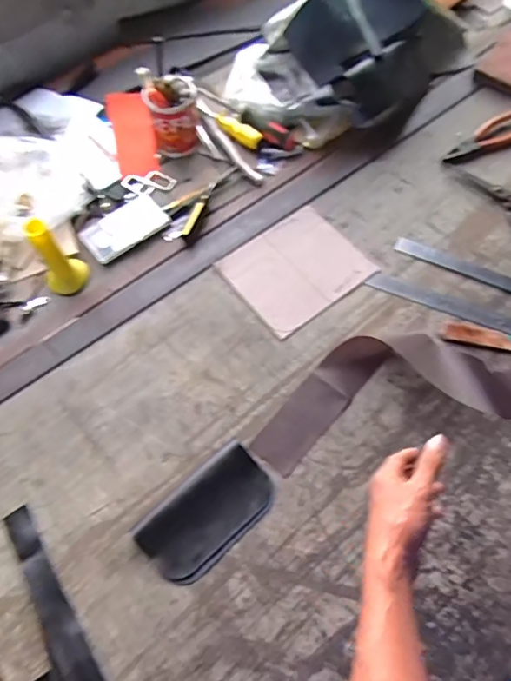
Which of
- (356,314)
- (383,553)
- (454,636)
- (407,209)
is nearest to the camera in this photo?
(383,553)

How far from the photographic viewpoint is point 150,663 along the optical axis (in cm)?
54.0

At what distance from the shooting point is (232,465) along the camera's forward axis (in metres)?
0.62

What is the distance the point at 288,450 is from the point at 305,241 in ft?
1.10

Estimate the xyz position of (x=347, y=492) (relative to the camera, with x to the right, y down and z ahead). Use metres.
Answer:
(0.112, 0.187, 0.618)

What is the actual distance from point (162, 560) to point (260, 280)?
0.41 metres

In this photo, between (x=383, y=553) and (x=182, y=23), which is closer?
(x=383, y=553)

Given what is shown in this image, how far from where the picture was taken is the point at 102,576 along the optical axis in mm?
585

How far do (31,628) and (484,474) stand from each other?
1.824 ft

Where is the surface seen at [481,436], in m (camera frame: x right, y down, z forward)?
(0.290, 0.123, 0.647)

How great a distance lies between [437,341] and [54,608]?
585 millimetres

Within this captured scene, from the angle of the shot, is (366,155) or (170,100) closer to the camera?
(170,100)

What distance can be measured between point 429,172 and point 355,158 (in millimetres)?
131

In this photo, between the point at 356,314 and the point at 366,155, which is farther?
the point at 366,155

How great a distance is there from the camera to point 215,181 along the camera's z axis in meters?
0.84

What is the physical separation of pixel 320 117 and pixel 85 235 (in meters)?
0.45

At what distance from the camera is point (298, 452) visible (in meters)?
0.64

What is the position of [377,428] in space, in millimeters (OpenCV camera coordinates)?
(158, 114, 656)

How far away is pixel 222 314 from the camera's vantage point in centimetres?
73.7

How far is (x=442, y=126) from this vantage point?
2.940 feet

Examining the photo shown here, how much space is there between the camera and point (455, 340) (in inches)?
27.99

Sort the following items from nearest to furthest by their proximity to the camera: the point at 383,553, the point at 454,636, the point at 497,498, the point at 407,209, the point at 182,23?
the point at 383,553 < the point at 454,636 < the point at 497,498 < the point at 407,209 < the point at 182,23

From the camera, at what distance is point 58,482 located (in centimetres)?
63.4
